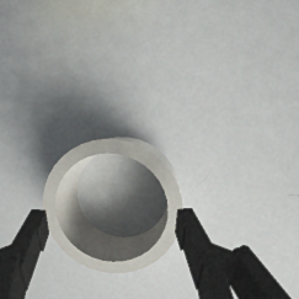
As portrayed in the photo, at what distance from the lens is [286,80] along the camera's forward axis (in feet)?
0.706

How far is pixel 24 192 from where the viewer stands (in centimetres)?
23.8

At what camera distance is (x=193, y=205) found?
22.8 cm

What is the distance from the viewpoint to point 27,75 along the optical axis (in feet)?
0.754

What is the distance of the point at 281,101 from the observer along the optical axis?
21.7 cm

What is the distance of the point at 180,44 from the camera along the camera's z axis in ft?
0.719

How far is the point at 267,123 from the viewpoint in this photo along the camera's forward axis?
0.718 feet

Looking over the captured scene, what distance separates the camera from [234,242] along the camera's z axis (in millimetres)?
228
